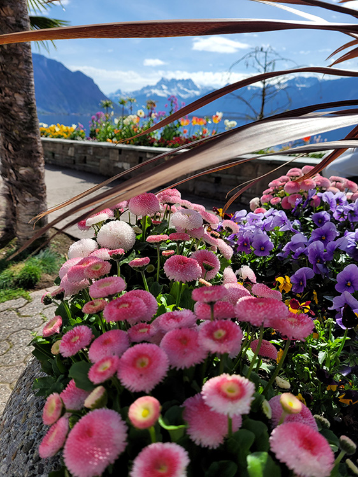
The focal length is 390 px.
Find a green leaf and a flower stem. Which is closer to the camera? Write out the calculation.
Green leaf: pixel (241, 445), depth ≈ 29.2 cm
Flower stem: pixel (278, 367), depth ≈ 36.7 cm
Comparison: 29.2 < 36.7
Answer: green leaf
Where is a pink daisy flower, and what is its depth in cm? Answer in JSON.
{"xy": [206, 423], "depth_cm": 27.7}
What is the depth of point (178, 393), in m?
0.332
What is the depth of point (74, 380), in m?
0.323
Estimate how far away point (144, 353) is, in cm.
28.7
